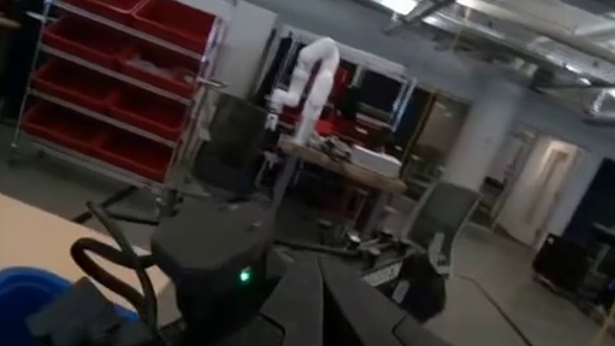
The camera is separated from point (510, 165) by 582.0 centimeters.
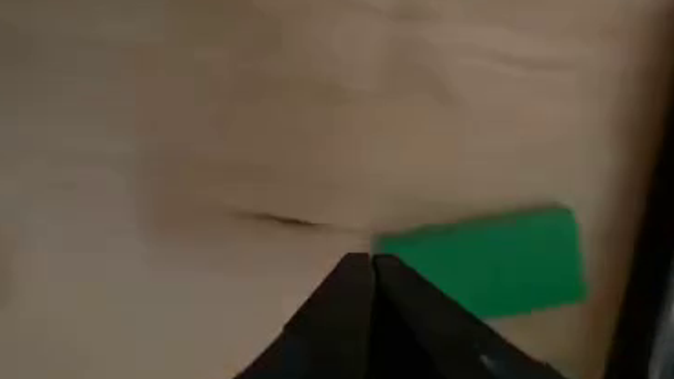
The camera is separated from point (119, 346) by 19.2 centimeters.
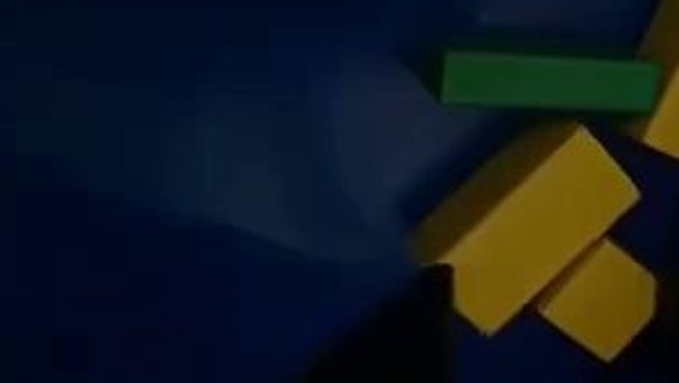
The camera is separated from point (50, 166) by 20.4 centimeters.
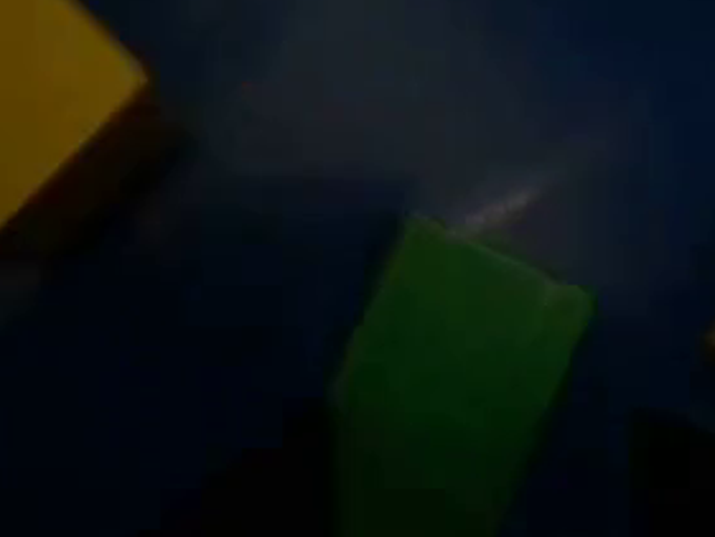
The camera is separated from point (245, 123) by 11.9 centimeters.
